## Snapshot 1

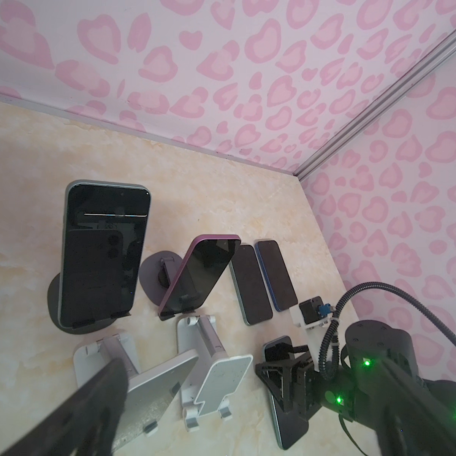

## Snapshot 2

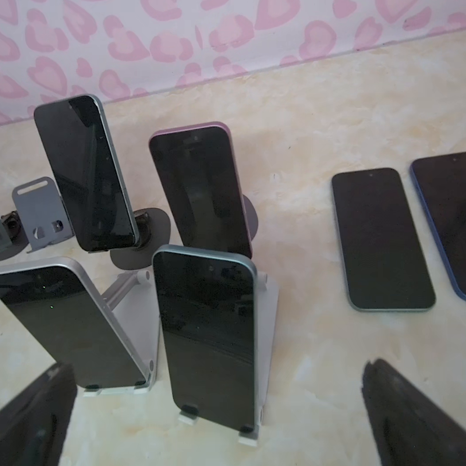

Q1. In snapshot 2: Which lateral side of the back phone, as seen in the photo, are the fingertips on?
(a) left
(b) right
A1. a

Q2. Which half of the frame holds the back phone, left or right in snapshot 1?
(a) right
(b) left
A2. b

